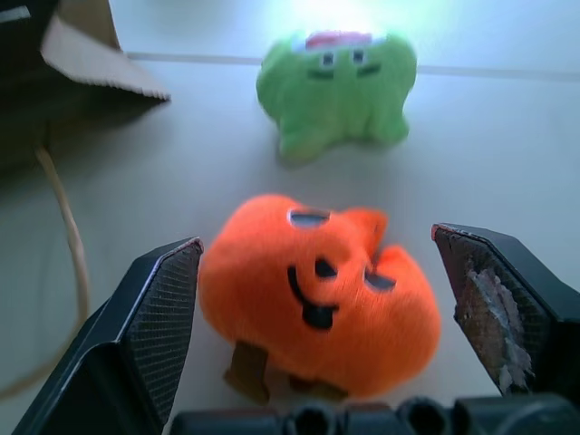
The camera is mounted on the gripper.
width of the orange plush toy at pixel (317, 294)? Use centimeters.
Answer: Approximately 8.2 cm
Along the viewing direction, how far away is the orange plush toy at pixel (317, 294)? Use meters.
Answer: Approximately 0.114 m
